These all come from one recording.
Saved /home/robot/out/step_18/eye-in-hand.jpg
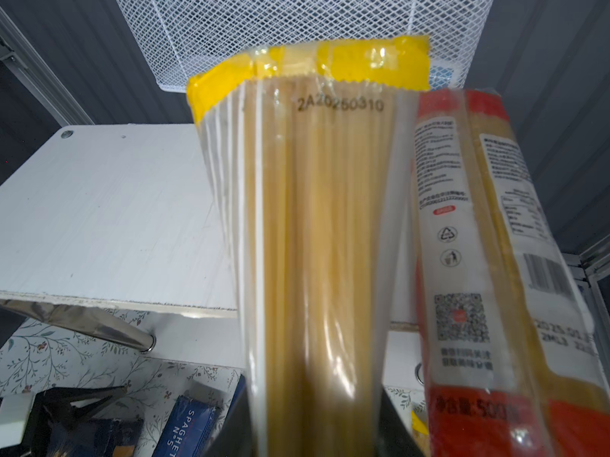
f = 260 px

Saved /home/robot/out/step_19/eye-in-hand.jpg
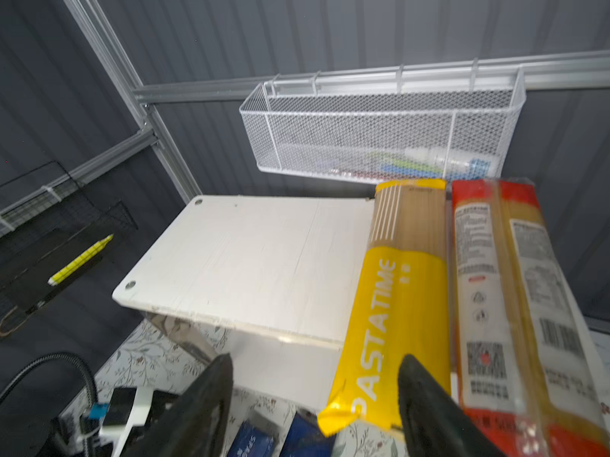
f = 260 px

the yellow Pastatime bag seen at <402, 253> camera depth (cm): 25
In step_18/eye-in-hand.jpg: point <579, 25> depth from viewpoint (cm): 27
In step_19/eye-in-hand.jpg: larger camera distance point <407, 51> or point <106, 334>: point <106, 334>
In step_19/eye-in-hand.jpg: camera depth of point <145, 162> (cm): 75
